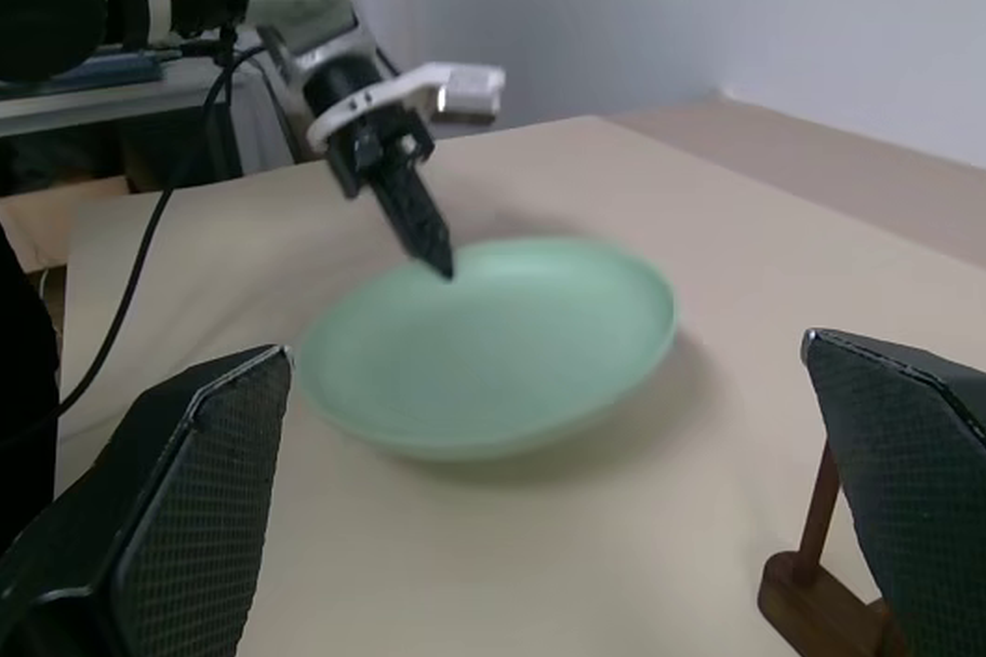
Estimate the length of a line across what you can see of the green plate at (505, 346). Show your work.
Actual size: about 19.6 cm
Endpoints: (308, 396), (675, 304)
Apparent size = sqrt((675 - 308)^2 + (396 - 304)^2) = 378 px
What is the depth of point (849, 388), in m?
0.091
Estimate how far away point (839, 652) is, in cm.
23.9
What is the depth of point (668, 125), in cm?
85.7
